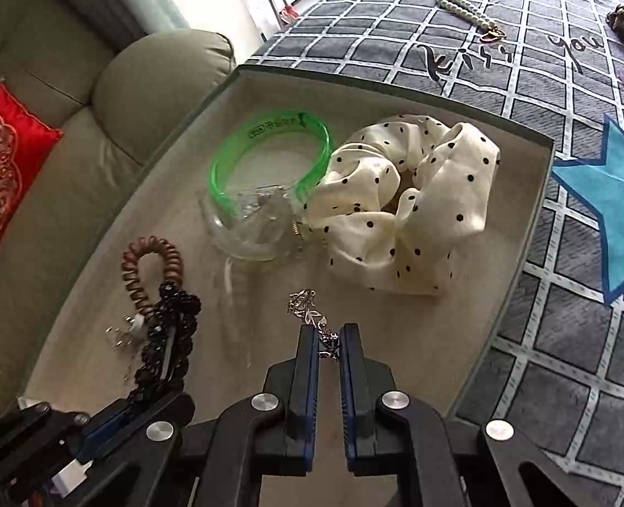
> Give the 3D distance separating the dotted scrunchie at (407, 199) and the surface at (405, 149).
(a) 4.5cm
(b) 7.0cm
(a) 4.5cm
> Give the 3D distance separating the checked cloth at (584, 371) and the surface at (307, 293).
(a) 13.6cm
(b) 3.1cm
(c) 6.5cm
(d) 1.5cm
(a) 13.6cm
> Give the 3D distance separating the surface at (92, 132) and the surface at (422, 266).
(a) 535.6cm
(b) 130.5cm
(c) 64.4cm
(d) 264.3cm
(c) 64.4cm
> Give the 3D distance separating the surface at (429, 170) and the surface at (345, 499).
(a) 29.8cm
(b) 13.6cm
(b) 13.6cm
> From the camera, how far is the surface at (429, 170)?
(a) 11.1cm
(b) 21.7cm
(a) 11.1cm
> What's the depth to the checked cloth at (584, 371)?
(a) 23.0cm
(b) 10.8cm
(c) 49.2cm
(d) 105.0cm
(b) 10.8cm
